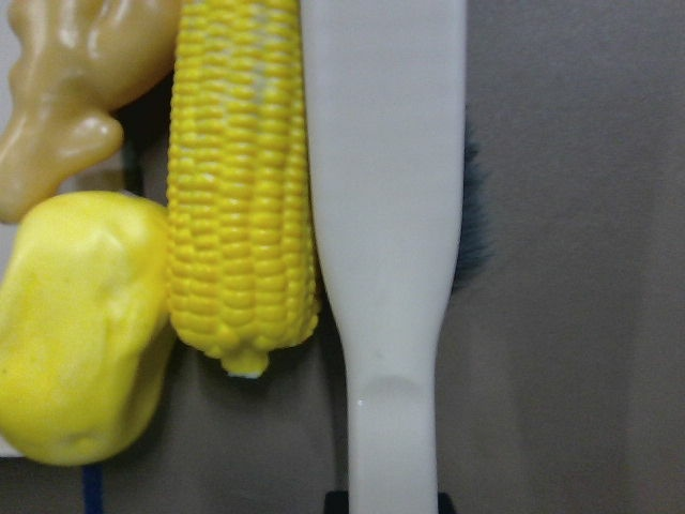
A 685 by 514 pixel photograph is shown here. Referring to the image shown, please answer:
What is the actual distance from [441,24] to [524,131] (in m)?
0.065

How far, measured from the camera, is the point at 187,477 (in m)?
0.200

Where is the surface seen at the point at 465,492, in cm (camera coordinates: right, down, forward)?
(4.4, 8.6, 18.0)

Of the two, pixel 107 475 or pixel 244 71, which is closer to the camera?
pixel 244 71

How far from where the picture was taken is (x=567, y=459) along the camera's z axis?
0.173 meters

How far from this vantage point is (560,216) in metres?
0.166

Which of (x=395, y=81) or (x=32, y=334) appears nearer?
(x=395, y=81)

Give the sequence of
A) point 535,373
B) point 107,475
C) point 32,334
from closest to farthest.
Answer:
1. point 32,334
2. point 535,373
3. point 107,475

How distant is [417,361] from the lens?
0.399ft

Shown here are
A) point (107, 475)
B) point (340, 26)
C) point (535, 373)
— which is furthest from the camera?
point (107, 475)

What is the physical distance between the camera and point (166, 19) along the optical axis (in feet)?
0.501

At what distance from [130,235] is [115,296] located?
0.061 feet

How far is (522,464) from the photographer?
0.176m

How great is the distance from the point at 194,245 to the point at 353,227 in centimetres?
4.9

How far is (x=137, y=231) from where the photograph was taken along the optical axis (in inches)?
5.87

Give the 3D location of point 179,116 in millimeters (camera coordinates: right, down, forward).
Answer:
(-46, -39, 139)

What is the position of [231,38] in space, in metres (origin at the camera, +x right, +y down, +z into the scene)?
(-0.030, -0.058, 0.131)

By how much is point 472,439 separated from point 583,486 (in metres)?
0.041

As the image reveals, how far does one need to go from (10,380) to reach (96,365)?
27 millimetres

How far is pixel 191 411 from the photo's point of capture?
0.197 meters

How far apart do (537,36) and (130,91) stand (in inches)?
5.32

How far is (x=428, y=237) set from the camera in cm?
11.9

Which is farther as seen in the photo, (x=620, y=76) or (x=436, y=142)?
(x=620, y=76)
